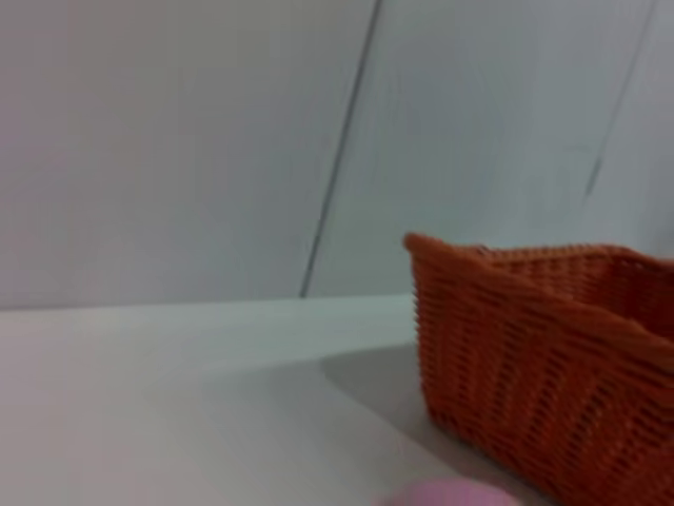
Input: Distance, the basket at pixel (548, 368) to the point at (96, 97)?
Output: It comes to 32.3 cm.
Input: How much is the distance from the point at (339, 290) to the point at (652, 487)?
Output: It comes to 33.3 cm.
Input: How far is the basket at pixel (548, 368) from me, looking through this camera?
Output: 35.7 cm from the camera.
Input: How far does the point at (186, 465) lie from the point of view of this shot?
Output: 33.7 cm.
